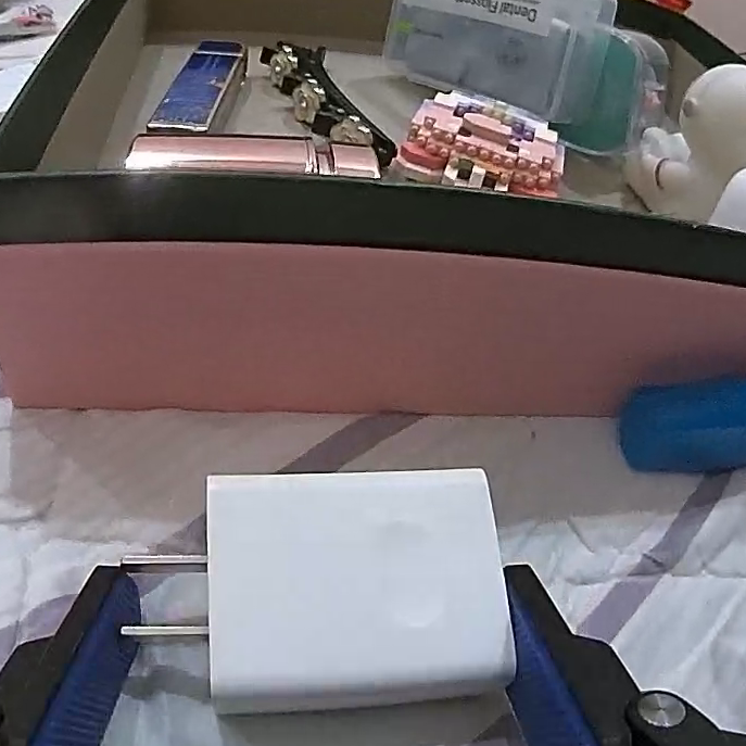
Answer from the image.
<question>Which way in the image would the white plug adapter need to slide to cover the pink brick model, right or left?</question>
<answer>Right.</answer>
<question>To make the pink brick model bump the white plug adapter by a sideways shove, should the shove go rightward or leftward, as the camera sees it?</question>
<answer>Leftward.</answer>
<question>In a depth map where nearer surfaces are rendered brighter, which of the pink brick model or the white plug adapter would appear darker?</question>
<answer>The pink brick model.</answer>
